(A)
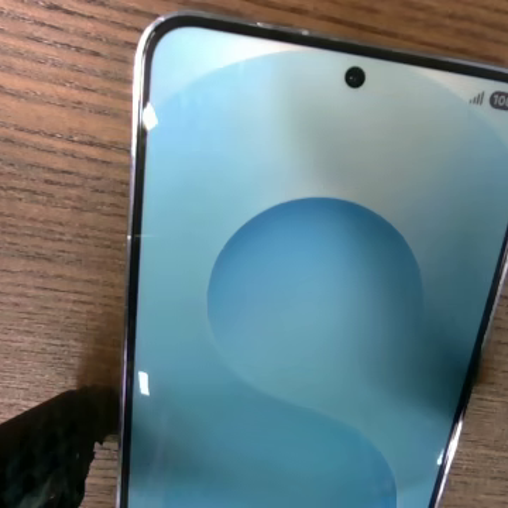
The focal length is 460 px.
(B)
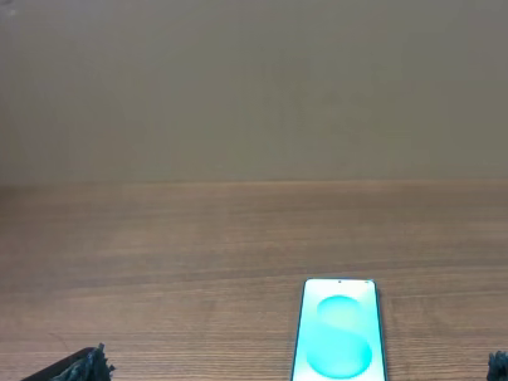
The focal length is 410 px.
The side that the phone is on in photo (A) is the right.
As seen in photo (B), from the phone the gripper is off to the left.
